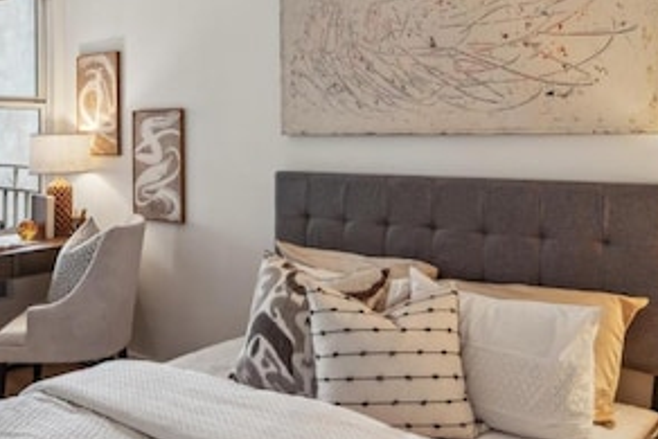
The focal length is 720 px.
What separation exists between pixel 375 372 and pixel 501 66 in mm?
1226

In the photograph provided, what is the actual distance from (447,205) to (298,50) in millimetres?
983

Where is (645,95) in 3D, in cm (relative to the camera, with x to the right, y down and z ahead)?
(97, -39, 237)

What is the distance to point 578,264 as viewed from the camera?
2.46m

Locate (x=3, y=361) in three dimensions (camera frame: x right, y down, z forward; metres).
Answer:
(-1.51, 0.66, 3.21)

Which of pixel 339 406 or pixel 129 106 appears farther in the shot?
pixel 129 106

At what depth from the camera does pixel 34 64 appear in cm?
429

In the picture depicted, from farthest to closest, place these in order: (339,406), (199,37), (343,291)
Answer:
1. (199,37)
2. (343,291)
3. (339,406)

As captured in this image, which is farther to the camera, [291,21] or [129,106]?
[129,106]

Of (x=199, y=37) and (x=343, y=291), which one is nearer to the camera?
(x=343, y=291)

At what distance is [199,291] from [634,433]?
2.15 metres

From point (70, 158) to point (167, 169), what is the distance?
656mm

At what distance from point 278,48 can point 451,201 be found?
3.70ft

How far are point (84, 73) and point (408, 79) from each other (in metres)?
2.20

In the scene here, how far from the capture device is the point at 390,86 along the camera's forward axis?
9.50 ft

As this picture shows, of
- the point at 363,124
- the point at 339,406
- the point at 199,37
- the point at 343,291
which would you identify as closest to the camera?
the point at 339,406

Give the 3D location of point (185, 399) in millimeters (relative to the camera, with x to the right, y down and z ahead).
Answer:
(-390, 485, 1927)

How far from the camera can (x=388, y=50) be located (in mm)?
2883

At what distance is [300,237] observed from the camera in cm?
311

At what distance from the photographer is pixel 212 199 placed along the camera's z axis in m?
3.59

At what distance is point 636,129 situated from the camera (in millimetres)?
2388

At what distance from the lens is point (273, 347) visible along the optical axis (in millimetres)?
2254

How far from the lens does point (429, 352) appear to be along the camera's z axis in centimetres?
208
